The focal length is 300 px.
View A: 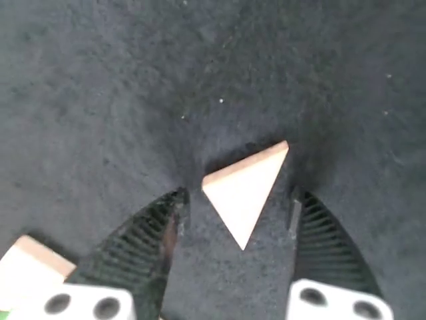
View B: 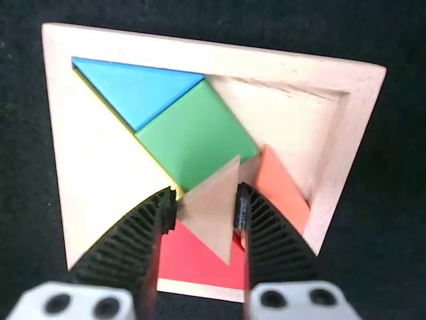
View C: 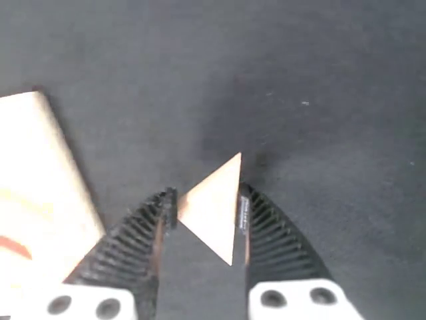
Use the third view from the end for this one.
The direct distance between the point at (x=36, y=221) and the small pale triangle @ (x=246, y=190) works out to 98 mm.
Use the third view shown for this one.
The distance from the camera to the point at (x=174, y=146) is 135 mm.
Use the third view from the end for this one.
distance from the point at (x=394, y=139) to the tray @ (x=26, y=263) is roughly 164 mm
